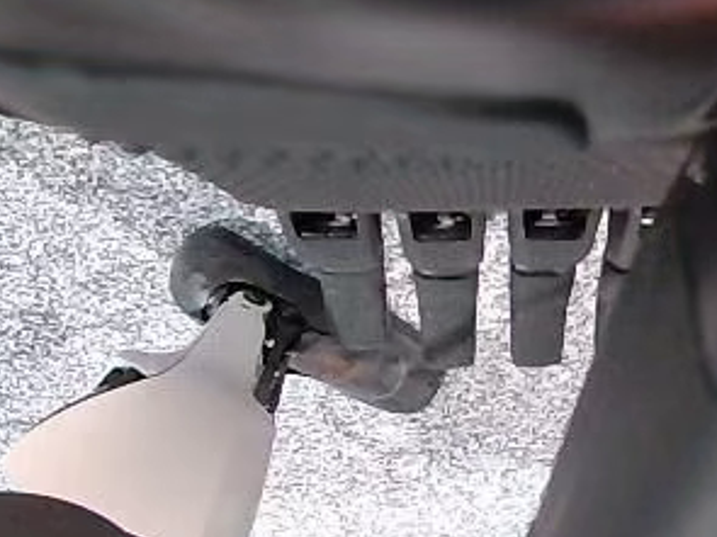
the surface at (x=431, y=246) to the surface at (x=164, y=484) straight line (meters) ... 0.19
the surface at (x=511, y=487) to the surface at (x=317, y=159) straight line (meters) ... 0.58
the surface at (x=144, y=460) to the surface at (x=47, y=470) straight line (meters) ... 0.03
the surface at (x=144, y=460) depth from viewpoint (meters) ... 0.30
